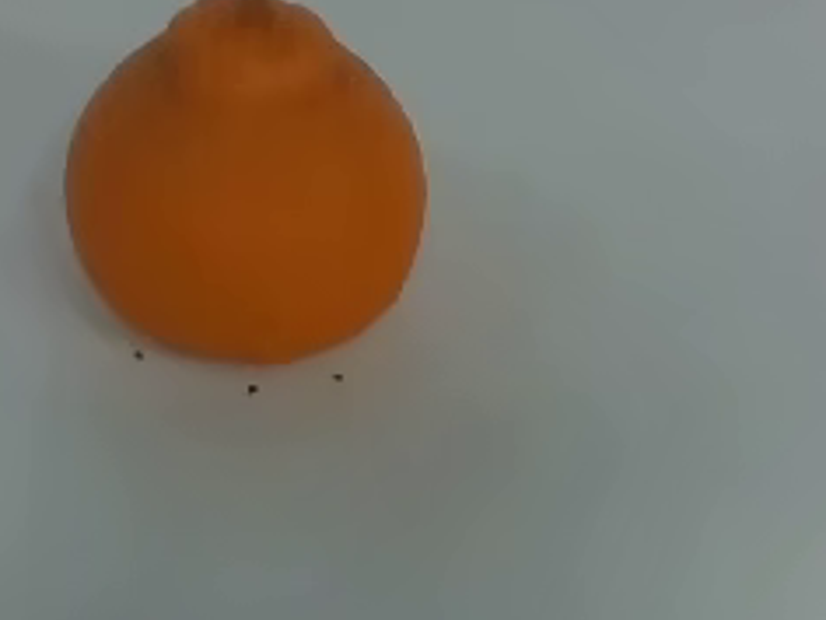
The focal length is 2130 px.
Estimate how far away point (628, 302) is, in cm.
51.9
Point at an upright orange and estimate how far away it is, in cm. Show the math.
Pixel: (243, 194)
Opposite edges: (140, 49), (351, 342)
Span in pixels = √((351 − 140)² + (342 − 49)²) = 361 px
Physical span ≈ 8.1 cm
Distance from the camera = focal length × physical span / span in pixels = 2130 × 8.1 / 361 = 47.8 cm
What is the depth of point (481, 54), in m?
0.582
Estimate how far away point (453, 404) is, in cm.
49.4
